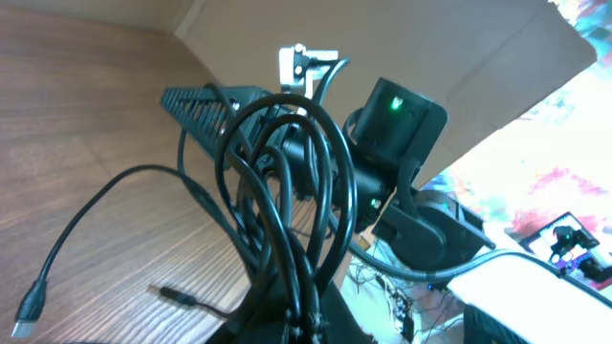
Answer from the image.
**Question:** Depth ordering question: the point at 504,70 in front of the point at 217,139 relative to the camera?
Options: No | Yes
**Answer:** No

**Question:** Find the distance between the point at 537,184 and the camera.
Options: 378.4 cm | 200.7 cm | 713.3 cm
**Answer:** 200.7 cm

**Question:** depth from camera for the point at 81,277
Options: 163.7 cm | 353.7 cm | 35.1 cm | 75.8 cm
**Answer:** 35.1 cm

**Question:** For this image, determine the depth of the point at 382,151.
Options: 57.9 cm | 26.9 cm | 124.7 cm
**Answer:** 26.9 cm

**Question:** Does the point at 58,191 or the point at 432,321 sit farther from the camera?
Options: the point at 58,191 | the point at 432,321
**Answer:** the point at 432,321

